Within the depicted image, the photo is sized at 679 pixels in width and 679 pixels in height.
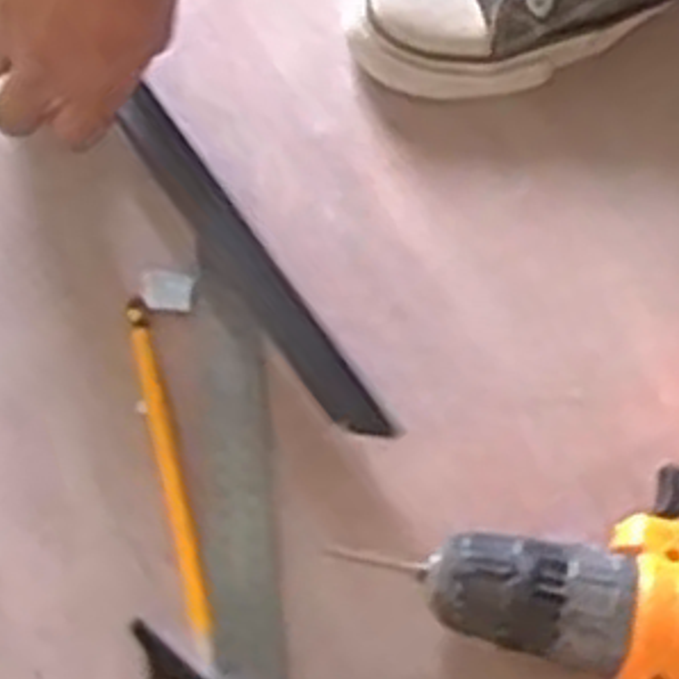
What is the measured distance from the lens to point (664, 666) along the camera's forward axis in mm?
515

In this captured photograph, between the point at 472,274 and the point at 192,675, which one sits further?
the point at 472,274

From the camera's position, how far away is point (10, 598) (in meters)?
0.55

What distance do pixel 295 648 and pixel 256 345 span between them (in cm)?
13.1

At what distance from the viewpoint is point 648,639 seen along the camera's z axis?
0.51 metres

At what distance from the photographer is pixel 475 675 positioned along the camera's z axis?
1.812ft

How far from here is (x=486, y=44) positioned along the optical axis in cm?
63.6

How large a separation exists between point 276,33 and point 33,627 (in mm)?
296

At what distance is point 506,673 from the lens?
554 millimetres

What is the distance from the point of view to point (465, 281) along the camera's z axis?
618 mm

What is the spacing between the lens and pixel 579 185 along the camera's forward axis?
2.135 feet

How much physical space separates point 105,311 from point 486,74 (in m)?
0.20

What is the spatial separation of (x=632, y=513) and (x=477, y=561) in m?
0.07

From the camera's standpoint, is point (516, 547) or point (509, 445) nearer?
point (516, 547)

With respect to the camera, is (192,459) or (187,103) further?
(187,103)

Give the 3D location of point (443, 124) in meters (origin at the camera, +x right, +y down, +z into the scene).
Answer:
(0.048, -0.100, 0.657)

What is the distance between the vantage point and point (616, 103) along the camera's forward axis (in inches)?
26.59

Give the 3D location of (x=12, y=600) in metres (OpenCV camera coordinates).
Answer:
(-0.127, 0.101, 0.545)

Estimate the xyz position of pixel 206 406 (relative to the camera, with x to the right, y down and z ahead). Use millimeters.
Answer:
(-55, 28, 586)

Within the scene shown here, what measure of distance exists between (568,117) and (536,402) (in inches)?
5.95
